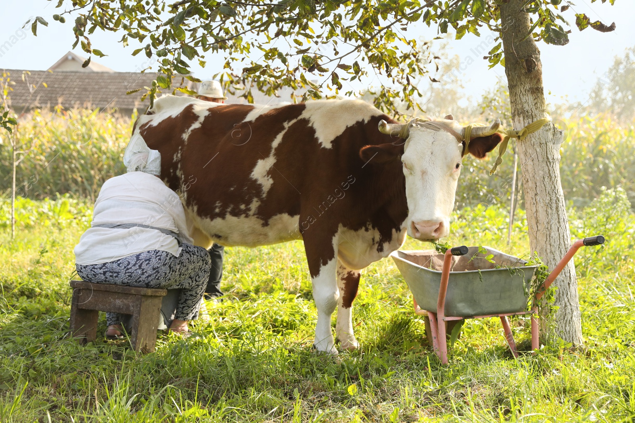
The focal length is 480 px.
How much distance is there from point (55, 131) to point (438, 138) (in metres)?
11.2

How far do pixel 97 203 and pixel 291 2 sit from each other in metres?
2.08

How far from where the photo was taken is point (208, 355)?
3.21m

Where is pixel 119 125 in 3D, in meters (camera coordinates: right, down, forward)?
(-5.18, -2.25, 12.62)

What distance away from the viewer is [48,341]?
3598 millimetres

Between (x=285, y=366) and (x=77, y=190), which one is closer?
(x=285, y=366)

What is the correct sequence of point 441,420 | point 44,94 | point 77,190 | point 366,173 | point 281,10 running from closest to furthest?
point 441,420 → point 281,10 → point 366,173 → point 77,190 → point 44,94

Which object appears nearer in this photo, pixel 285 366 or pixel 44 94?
pixel 285 366

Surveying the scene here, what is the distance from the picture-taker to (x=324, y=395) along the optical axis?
2.82 m

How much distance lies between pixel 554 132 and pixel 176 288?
10.1 ft

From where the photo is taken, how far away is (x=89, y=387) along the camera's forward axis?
2760 millimetres

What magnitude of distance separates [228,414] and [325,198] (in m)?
1.63

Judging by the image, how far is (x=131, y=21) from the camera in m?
3.58

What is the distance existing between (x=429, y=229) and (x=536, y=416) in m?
1.14

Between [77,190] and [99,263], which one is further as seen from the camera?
[77,190]

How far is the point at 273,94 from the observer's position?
4.84 meters

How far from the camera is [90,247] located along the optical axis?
3354 millimetres

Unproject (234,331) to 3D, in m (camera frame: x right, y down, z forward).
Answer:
(-0.68, 0.98, 3.96)

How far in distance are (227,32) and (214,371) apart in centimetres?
257

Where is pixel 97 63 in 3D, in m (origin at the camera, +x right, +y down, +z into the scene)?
(-15.76, -10.58, 34.50)

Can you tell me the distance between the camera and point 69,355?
327cm

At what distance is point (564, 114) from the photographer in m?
14.3

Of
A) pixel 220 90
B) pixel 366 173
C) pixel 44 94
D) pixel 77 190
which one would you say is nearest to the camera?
pixel 366 173
